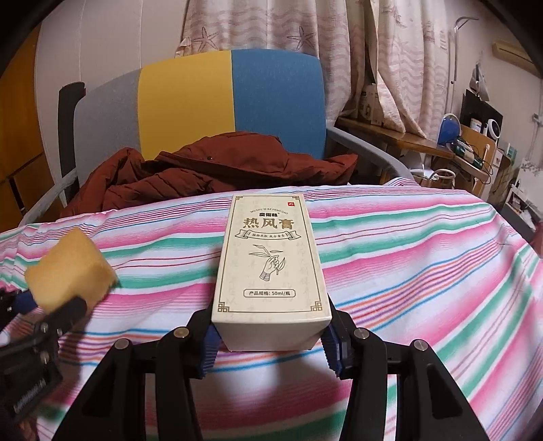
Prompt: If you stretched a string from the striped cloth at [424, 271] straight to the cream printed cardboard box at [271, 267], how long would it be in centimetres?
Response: I'd say 17.4 centimetres.

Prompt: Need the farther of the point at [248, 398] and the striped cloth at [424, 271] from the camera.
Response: the striped cloth at [424, 271]

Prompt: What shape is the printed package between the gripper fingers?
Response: A rectangular box

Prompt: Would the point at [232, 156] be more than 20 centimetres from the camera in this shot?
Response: Yes.

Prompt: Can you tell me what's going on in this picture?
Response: Black gripper fingers are around a cream printed box above a bed with a striped sheet, with a headboard, curtains and a cluttered desk behind.

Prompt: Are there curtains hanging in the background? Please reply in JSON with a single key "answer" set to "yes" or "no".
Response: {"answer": "yes"}

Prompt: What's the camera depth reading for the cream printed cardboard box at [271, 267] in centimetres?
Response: Its depth is about 10.0 centimetres.

